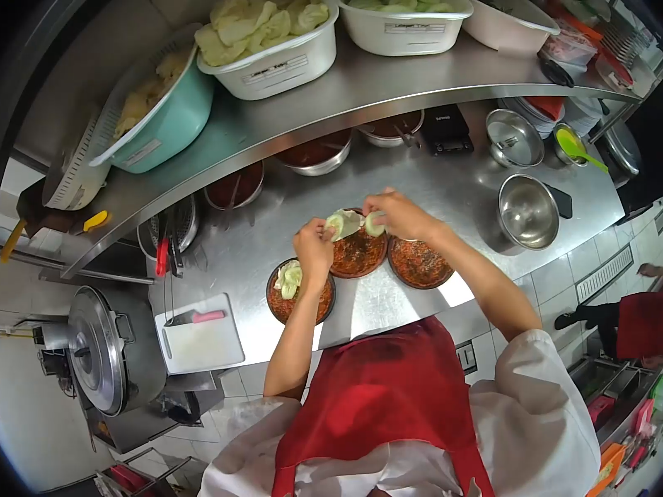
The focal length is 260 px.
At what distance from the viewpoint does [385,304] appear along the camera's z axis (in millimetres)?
589

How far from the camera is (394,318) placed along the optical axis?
1.904 ft

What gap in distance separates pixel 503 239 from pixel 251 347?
766mm

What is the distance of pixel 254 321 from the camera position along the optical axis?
638 millimetres

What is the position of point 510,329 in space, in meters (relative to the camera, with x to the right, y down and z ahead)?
(0.287, 0.130, 0.320)

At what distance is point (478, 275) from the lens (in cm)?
33.8

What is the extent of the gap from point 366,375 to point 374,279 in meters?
0.310

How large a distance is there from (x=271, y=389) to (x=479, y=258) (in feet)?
1.327

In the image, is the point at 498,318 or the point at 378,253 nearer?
the point at 498,318

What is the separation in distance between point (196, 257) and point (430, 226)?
0.661 metres

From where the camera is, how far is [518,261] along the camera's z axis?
0.552 meters

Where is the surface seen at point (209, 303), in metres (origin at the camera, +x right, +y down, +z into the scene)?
(-0.352, 0.157, 0.663)

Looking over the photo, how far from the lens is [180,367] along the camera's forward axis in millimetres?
664

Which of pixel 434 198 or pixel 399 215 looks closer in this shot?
pixel 399 215

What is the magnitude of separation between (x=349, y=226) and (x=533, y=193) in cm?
50.1

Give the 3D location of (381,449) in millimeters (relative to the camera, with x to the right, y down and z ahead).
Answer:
(42, 180, 171)

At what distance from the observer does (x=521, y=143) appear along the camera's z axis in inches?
22.54

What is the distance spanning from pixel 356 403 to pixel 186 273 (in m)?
0.669

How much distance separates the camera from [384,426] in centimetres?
19.9

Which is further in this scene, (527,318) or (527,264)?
(527,264)

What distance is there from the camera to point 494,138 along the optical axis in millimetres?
568
